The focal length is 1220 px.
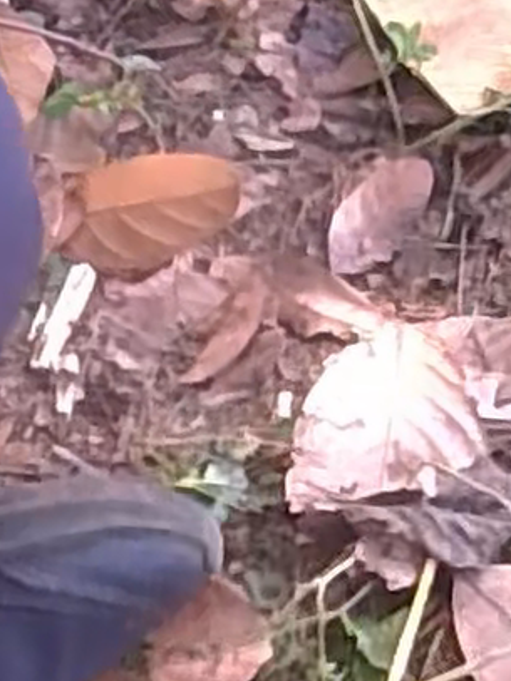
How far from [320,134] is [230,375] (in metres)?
0.15

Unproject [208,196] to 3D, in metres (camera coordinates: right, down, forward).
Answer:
(-0.023, -0.072, 0.608)

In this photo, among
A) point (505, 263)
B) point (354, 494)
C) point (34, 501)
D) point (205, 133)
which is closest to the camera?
point (34, 501)

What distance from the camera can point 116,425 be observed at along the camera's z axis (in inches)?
22.36

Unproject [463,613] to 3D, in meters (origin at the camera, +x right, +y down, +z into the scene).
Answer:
(0.083, 0.108, 0.493)

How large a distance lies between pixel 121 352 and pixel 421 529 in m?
0.17

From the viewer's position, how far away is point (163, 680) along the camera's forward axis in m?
0.50

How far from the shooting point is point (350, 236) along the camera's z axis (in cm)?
61.2

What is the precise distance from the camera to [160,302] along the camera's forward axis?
600mm

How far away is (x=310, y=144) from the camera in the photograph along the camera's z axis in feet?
2.14

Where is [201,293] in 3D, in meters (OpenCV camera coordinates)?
(-0.026, -0.024, 0.604)

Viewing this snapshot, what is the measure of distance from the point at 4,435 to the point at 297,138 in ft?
0.72

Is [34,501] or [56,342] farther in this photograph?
[56,342]

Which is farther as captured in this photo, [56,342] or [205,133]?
[205,133]

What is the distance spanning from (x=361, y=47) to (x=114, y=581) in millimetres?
345

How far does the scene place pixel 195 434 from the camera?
56.3cm

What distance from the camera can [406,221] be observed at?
0.61 m

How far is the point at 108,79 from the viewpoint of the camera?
0.67m

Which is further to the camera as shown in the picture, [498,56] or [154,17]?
[154,17]

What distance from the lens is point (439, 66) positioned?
2.076 ft

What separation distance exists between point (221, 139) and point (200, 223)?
0.213ft

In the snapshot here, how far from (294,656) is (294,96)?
1.023 feet

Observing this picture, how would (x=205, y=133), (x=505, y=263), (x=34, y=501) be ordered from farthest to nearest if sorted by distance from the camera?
(x=205, y=133), (x=505, y=263), (x=34, y=501)
